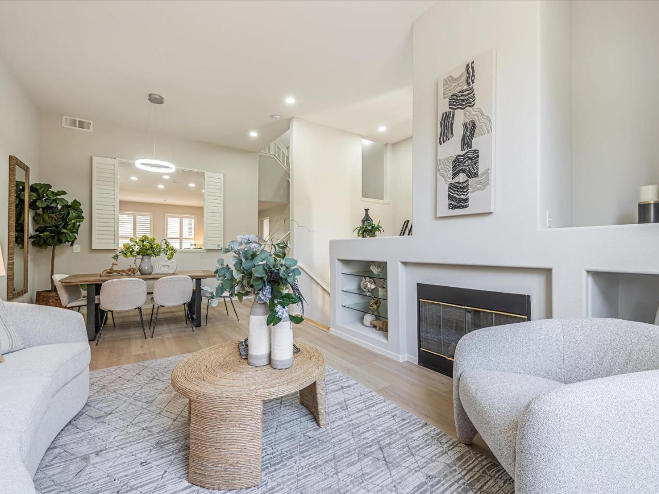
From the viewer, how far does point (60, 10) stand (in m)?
2.48

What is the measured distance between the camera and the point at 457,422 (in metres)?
1.62

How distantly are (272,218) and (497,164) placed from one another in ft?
22.1

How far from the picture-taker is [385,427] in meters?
1.79

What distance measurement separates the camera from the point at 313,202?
4.77 meters

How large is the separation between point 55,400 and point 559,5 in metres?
4.06

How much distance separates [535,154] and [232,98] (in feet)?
11.9

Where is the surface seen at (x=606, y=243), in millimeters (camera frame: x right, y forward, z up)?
(1475, 1668, 19)

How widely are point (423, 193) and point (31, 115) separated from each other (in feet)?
17.2

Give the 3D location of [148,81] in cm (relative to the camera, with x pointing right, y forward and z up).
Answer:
(-220, 356, 201)

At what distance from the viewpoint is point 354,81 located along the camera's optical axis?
12.0ft

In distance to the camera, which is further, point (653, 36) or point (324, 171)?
point (324, 171)

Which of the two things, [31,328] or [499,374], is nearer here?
[499,374]

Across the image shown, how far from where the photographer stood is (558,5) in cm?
222

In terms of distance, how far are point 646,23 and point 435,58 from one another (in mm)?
1311

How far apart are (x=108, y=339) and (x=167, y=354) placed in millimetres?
1088

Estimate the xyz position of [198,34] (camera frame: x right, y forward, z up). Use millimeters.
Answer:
(-1251, 2814, 2027)

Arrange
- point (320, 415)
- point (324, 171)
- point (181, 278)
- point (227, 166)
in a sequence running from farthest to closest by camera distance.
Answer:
1. point (227, 166)
2. point (324, 171)
3. point (181, 278)
4. point (320, 415)

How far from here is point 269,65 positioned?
3298mm

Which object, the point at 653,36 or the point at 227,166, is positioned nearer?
the point at 653,36

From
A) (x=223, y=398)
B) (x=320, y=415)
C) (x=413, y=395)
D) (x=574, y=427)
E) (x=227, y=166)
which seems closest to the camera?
(x=574, y=427)

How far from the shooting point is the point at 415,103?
2743mm

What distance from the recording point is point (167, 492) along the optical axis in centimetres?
128
